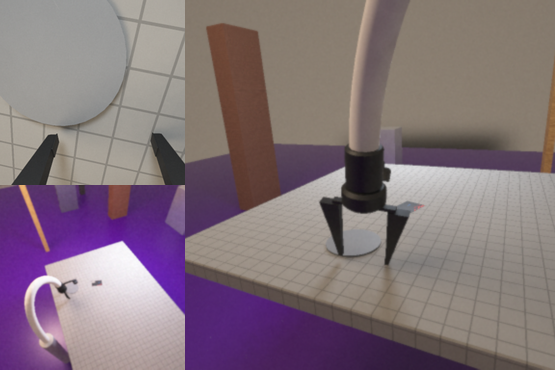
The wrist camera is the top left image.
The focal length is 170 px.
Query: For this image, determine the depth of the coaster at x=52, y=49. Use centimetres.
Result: 11.7 centimetres
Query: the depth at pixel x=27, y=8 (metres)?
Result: 0.112 metres
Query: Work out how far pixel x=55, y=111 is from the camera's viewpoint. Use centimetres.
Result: 13.3 centimetres
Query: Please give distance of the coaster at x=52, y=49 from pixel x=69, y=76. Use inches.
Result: 0.8 inches
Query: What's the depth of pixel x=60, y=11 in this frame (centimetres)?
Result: 10.9 centimetres
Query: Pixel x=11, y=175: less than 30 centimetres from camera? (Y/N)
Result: Y
